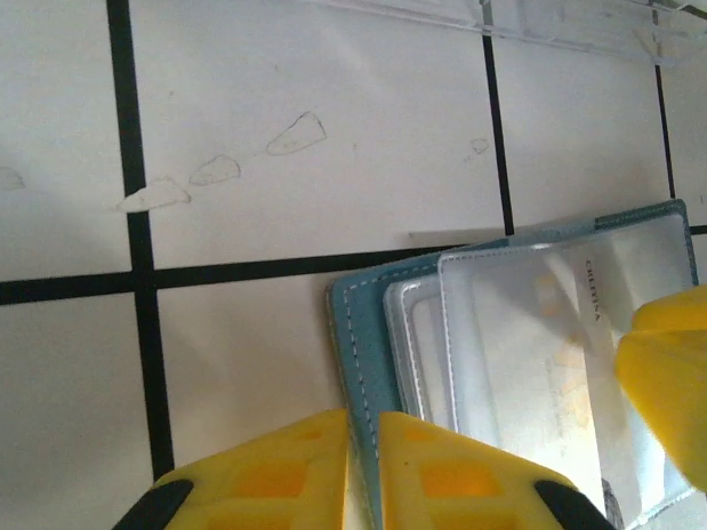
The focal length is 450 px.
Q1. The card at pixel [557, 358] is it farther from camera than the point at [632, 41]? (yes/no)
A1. no

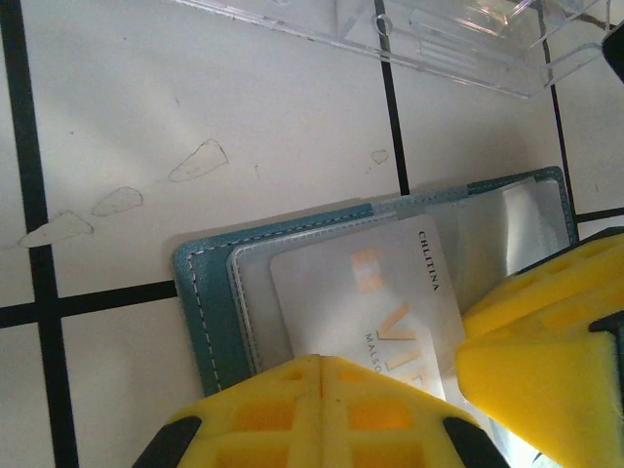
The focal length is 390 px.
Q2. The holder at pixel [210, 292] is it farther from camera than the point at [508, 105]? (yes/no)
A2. no

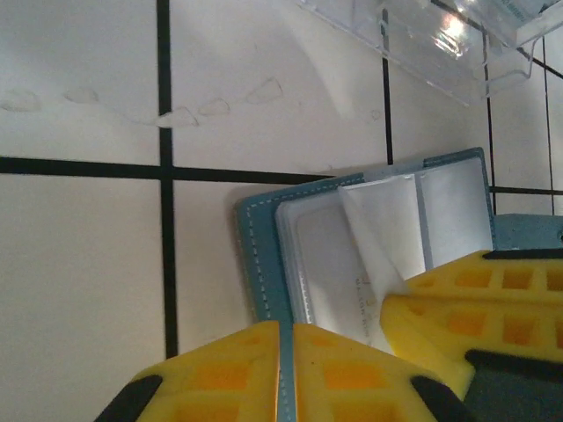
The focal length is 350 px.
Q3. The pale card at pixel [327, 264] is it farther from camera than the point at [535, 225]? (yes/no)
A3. no

